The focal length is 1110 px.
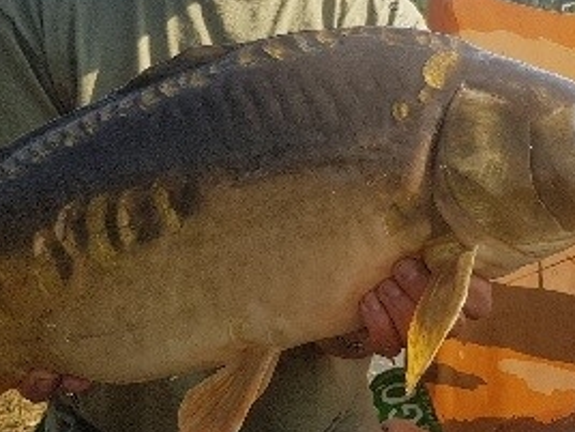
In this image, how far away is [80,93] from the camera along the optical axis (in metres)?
2.33

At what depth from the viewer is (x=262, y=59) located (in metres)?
1.73

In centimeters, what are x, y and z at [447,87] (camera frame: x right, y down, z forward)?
(24, -19, 165)

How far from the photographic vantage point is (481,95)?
5.37ft

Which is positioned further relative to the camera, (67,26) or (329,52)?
(67,26)

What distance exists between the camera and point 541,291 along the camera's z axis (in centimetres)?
291

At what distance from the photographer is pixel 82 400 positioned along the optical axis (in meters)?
2.35

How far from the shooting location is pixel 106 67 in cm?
232

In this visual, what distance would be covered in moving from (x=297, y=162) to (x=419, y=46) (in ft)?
0.85

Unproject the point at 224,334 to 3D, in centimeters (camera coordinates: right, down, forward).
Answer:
(-10, 19, 175)

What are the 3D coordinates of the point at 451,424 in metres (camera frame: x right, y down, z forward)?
(0.47, 0.59, 3.15)

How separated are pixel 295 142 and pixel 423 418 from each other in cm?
180

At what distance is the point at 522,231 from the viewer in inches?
64.9

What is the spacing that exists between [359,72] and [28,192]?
56cm

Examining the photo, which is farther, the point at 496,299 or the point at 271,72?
the point at 496,299

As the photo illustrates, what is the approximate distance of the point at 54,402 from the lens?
236 cm

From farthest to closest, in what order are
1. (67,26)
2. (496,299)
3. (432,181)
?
(496,299)
(67,26)
(432,181)

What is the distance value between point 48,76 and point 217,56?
2.36 feet

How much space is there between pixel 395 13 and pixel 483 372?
42.2 inches

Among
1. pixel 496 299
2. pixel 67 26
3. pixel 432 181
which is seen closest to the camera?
pixel 432 181

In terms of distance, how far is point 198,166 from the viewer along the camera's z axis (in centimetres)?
170

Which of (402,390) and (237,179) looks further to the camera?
(402,390)

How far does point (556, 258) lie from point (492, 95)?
1297 millimetres
